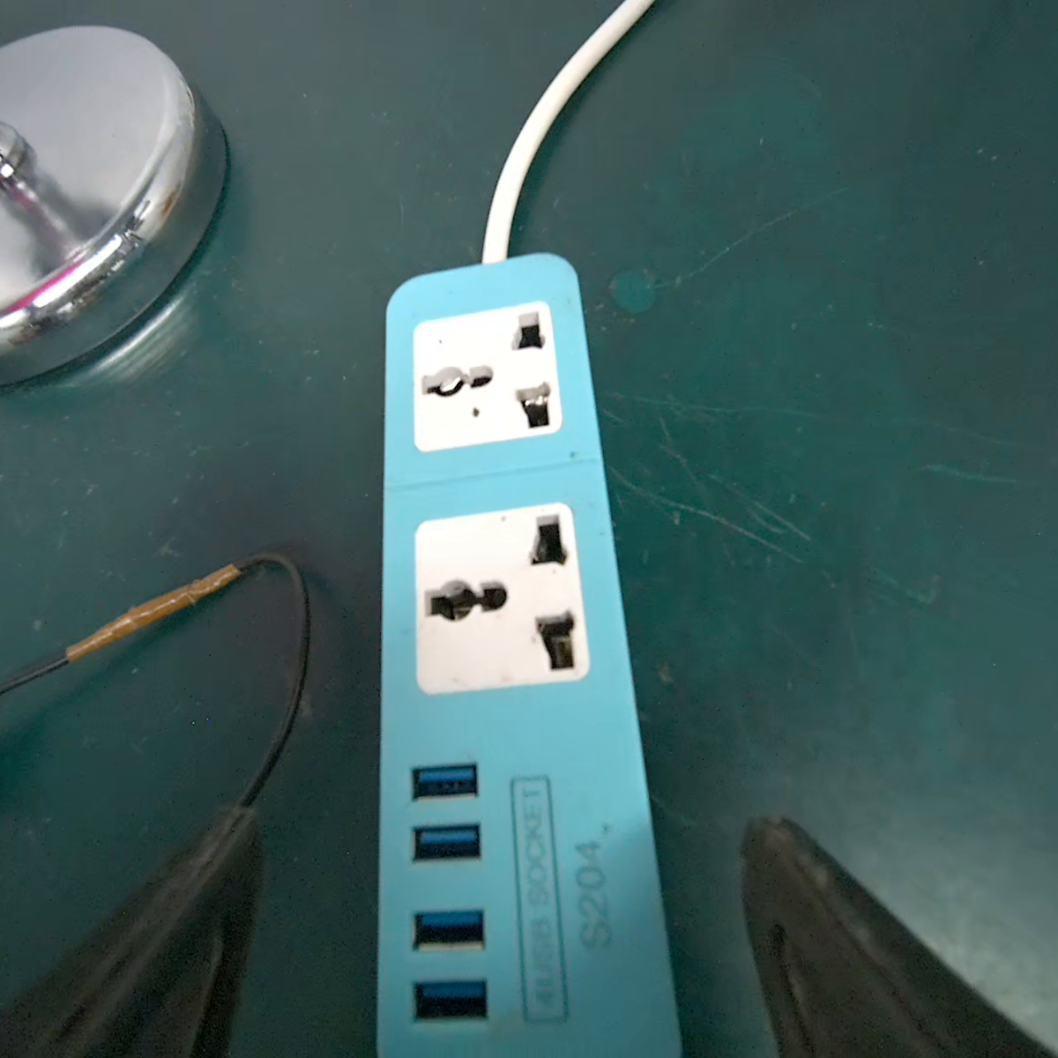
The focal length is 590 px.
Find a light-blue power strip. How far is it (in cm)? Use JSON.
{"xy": [525, 945], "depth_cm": 9.3}
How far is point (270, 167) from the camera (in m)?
0.216
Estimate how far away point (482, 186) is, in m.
0.192
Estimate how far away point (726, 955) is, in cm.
11.4
